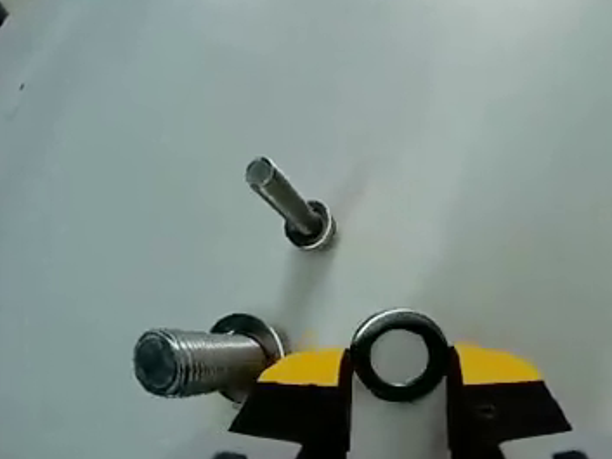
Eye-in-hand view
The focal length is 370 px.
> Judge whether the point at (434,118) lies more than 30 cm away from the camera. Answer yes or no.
No
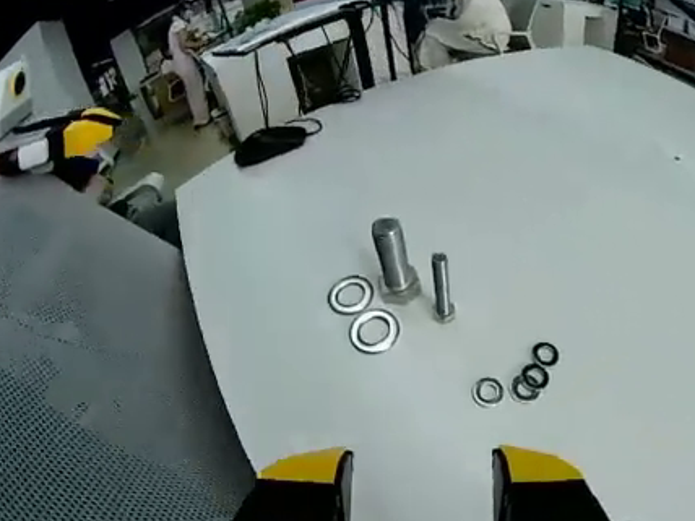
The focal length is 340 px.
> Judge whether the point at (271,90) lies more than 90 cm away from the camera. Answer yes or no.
Yes
